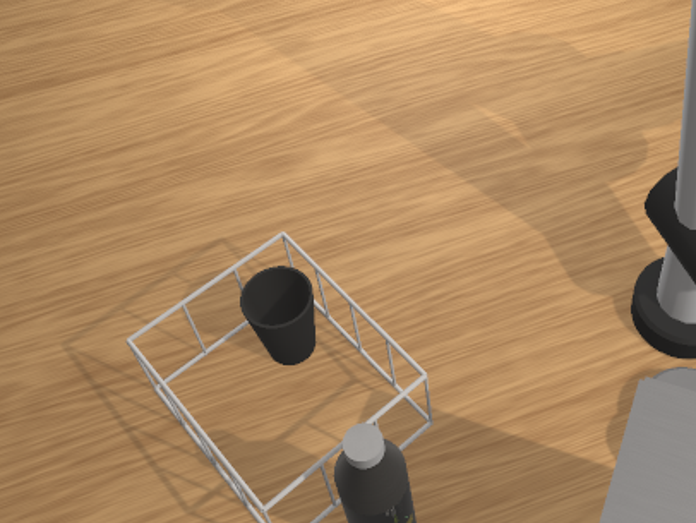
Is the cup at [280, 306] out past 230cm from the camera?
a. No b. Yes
a
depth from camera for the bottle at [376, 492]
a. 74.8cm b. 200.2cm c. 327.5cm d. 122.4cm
a
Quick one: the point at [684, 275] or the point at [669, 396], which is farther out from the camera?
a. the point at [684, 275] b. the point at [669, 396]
a
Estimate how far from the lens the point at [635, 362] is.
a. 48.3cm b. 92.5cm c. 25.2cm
b
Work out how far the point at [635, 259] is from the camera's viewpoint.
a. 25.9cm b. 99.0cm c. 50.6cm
b
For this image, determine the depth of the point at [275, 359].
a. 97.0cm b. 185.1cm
a
